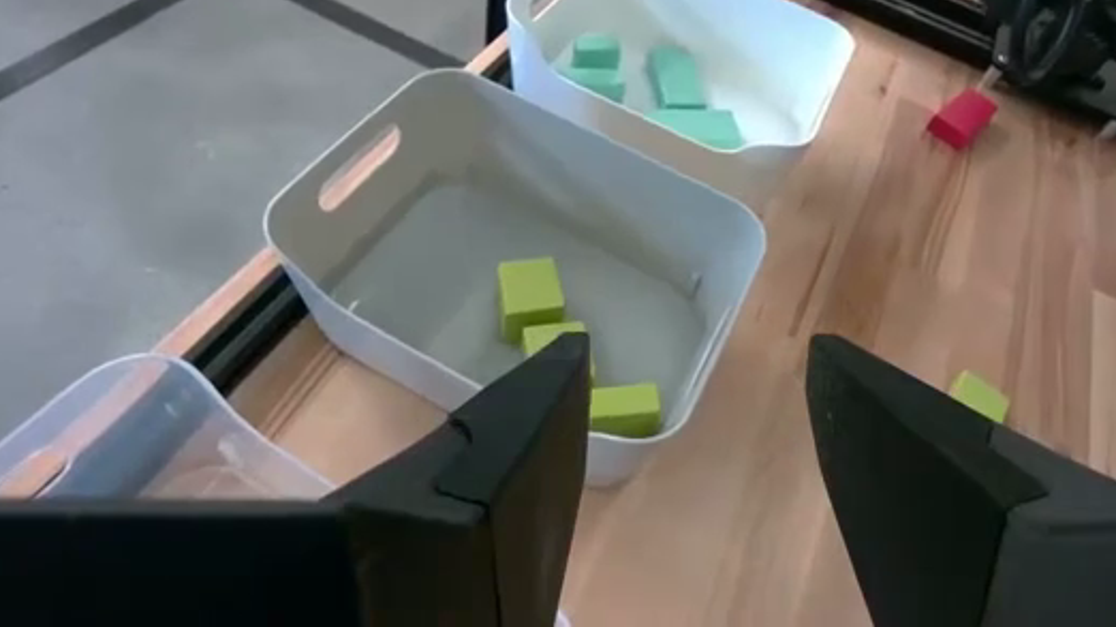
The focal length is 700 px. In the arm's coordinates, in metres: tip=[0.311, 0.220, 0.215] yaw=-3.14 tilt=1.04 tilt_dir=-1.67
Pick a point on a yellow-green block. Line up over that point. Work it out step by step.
Yellow-green block: at (527, 277)
Going straight down, the gripper lands: below the picture
Error right in the picture ~ -0.040 m
Error up in the picture ~ 0.158 m
Picture right, in the arm's axes = (cos(yaw), sin(yaw)) = (cos(-3.14), sin(-3.14)) = (-1.000, -0.002)
Picture up, in the arm's axes = (-sin(yaw), cos(yaw)) = (0.002, -1.000)
Move = error right * picture right + error up * picture up = -0.040 * (-1.000, -0.002) + 0.158 * (0.002, -1.000) = (0.040, -0.158) m
Goal = tip + move = (0.311, 0.220) + (0.040, -0.158) = (0.351, 0.062) m
Distance to move = sqrt(0.040**2 + (-0.158)**2) = 0.163 m
Lined up before the move (within 0.02 m)? 0.163 >= 0.02, so no
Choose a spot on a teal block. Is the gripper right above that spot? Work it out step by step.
Teal block: at (674, 71)
Going straight down, the gripper lands: below the picture
Error right in the picture ~ 0.043 m
Error up in the picture ~ 0.358 m
Picture right, in the arm's axes = (cos(yaw), sin(yaw)) = (cos(-3.14), sin(-3.14)) = (-1.000, -0.002)
Picture up, in the arm's axes = (-sin(yaw), cos(yaw)) = (0.002, -1.000)
Move = error right * picture right + error up * picture up = 0.043 * (-1.000, -0.002) + 0.358 * (0.002, -1.000) = (-0.042, -0.358) m
Goal = tip + move = (0.311, 0.220) + (-0.042, -0.358) = (0.269, -0.138) m
Distance to move = sqrt((-0.042)**2 + (-0.358)**2) = 0.360 m
Lined up (within 0.02 m)? 0.360 >= 0.02, so no
